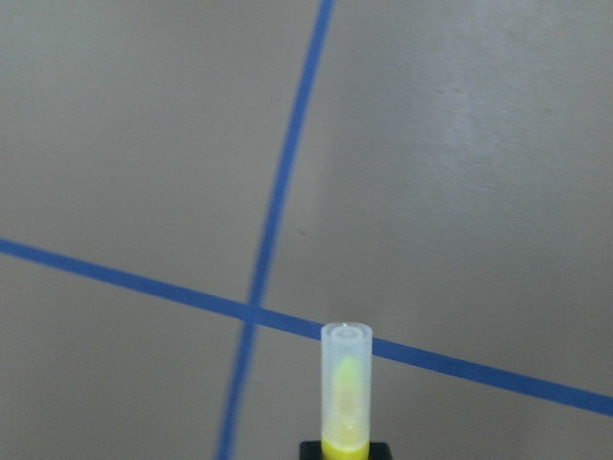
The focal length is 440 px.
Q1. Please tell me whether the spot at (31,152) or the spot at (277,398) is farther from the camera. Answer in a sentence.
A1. Ranking the spot at (31,152) and the spot at (277,398) by depth, the farther comes out as the spot at (31,152).

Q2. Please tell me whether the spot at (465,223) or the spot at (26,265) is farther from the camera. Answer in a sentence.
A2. Ranking the spot at (465,223) and the spot at (26,265) by depth, the farther comes out as the spot at (26,265).

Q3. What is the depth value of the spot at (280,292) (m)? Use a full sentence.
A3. The camera's distance to the spot at (280,292) comes out to 0.285m.

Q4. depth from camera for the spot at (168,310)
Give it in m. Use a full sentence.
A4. The camera's distance to the spot at (168,310) comes out to 0.297m.

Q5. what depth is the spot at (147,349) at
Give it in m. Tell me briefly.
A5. The depth of the spot at (147,349) is 0.294m.

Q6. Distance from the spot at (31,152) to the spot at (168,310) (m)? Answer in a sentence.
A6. Measured point to point, the spot at (168,310) and the spot at (31,152) are 0.177m apart.

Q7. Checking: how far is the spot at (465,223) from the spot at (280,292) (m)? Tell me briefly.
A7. The spot at (465,223) and the spot at (280,292) are 0.123m apart.

